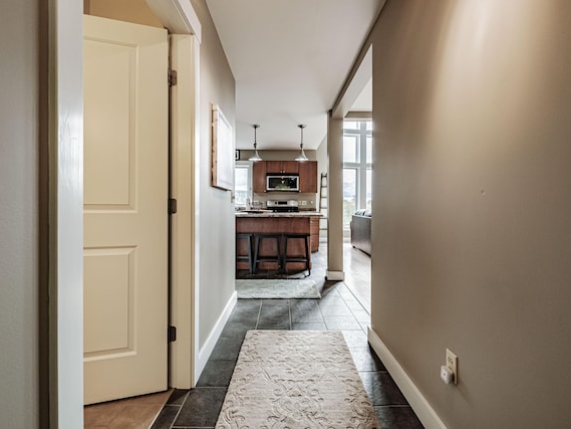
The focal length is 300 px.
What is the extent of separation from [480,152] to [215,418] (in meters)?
1.62

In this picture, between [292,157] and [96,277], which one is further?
[292,157]

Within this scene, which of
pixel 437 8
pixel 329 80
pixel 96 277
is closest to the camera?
pixel 437 8

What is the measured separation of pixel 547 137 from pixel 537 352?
1.84 feet

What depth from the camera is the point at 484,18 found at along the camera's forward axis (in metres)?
1.00

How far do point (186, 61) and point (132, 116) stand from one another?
0.43m

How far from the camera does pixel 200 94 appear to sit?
1.86m

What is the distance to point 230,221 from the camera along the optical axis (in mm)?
2940

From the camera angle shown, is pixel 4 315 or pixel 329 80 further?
pixel 329 80

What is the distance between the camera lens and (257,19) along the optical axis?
220 centimetres

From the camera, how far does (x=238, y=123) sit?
5.23m

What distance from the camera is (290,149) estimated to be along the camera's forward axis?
7.84 m

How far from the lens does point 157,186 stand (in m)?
1.63

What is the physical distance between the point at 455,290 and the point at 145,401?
1608 millimetres

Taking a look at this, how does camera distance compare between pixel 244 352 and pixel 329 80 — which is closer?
pixel 244 352

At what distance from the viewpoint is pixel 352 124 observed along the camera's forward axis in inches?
347

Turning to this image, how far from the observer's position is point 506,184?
0.90 metres

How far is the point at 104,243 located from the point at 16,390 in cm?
105

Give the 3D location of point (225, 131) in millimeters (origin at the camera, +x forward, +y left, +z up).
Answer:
(2553, 512, 709)

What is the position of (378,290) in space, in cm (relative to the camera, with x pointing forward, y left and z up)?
(212, -66, -54)

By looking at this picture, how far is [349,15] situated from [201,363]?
2.53 metres

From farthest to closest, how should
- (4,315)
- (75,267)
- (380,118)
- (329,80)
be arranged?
(329,80)
(380,118)
(75,267)
(4,315)

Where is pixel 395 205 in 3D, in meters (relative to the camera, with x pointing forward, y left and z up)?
(1.78, -0.66, 0.05)
